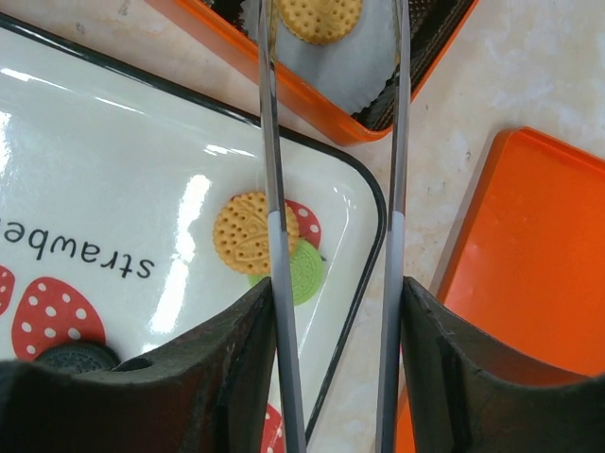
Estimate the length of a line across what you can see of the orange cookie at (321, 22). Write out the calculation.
Physical size ~ 4.2 cm
Endpoints: (284, 22), (357, 22)
Size in pixels = 357 - 284 = 73 px
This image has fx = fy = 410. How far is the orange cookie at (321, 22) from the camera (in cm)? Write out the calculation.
Depth = focal length * physical size / size in pixels = 410 * 4.2 / 73 = 23.6 cm
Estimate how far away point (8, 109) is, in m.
0.209
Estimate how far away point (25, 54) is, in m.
0.204
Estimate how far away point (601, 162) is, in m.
0.296
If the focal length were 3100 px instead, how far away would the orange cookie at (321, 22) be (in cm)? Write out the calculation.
Depth = focal length * physical size / size in pixels = 3100 * 4.2 / 73 = 178.4 cm
